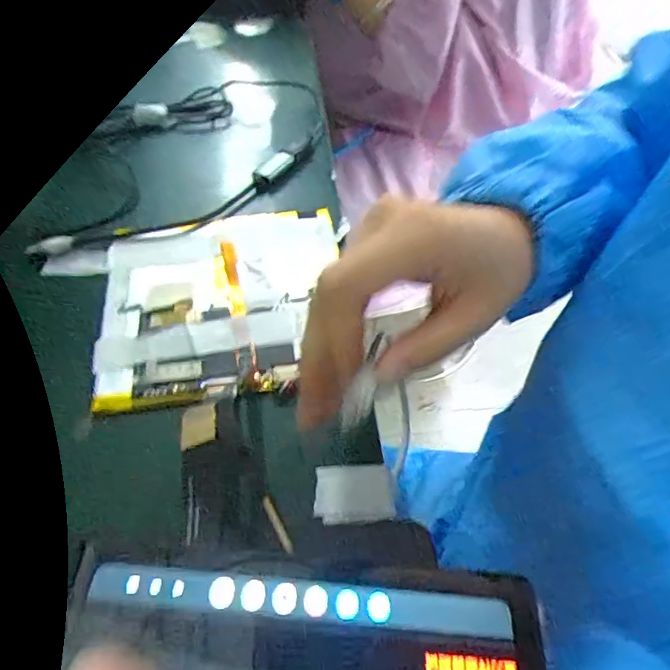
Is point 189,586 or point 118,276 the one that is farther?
point 118,276

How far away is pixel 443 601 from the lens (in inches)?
6.62

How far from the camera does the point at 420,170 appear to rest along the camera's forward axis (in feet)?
2.23

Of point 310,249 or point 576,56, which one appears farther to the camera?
point 576,56

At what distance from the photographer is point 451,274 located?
0.608 feet

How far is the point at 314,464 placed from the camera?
22.5 centimetres

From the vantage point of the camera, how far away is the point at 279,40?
49.9 cm

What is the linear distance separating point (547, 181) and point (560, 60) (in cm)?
35.3

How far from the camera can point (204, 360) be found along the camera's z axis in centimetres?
25.1

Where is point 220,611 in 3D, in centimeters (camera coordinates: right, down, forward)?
(-3.6, 8.7, 16.4)

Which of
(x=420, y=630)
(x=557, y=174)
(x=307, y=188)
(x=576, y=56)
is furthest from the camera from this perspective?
(x=576, y=56)

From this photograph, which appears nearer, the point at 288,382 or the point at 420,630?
the point at 420,630

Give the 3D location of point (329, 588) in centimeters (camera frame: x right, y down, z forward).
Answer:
(-0.2, 8.3, 17.0)

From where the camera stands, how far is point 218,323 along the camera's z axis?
0.868ft

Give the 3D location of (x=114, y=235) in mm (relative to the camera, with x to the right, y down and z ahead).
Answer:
(-130, -59, 306)

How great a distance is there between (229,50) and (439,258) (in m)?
0.43

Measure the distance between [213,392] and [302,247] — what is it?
0.346 feet

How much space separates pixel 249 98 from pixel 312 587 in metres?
0.36

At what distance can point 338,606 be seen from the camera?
166mm

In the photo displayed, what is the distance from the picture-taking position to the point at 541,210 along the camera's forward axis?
0.21 m

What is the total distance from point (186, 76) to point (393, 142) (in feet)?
0.90

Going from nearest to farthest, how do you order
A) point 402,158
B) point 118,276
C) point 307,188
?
point 118,276
point 307,188
point 402,158

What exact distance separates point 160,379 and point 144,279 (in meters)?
0.07
